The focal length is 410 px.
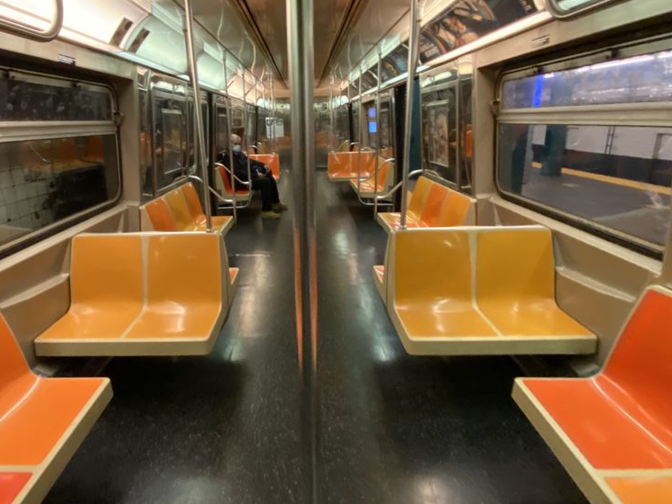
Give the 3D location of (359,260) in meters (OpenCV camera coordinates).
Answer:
(0.24, 0.08, 4.65)

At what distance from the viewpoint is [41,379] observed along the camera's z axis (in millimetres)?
1756

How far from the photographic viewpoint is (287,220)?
6621 millimetres

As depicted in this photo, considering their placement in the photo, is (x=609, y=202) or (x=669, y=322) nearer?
(x=669, y=322)

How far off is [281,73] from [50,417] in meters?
7.22

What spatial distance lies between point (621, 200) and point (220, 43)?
20.0 feet

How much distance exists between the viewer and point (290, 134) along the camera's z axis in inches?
25.8

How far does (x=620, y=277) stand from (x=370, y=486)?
1546 millimetres

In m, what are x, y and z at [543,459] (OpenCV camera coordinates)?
(0.91, 0.92, 2.02)

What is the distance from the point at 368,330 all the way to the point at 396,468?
4.12 ft

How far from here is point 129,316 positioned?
2341 millimetres

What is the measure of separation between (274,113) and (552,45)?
11136 millimetres

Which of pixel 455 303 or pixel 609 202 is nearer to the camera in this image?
pixel 455 303

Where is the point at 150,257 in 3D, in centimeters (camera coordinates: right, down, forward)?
(-117, 3, 242)

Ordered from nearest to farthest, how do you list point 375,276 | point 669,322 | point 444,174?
point 669,322
point 375,276
point 444,174

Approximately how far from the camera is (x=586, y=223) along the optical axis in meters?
2.55

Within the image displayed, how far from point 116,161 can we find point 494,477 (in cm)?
356

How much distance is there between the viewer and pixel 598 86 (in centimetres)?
250

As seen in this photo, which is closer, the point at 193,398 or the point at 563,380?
the point at 563,380

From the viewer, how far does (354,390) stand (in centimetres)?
247

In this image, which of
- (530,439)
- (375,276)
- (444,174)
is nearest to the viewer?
(530,439)

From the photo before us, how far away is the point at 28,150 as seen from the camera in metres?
2.41

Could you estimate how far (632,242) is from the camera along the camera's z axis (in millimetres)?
2208
